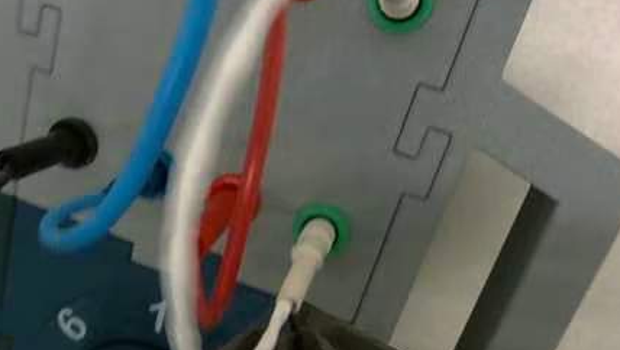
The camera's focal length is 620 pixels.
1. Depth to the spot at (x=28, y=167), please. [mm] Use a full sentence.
From where the picture was taken, the spot at (x=28, y=167) is about 134 mm away.
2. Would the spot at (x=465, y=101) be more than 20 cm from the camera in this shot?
no
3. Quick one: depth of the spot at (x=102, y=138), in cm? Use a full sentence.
Measured from the camera, the spot at (x=102, y=138) is 15.8 cm away.
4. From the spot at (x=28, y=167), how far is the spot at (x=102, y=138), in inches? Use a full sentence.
A string stretched from the spot at (x=28, y=167) to the spot at (x=102, y=138) would measure 1.0 in.
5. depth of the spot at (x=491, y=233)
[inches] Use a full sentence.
The distance between the lens and the spot at (x=491, y=233) is 9.2 in.
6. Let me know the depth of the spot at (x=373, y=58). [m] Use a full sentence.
The spot at (x=373, y=58) appears at a camera distance of 0.142 m.
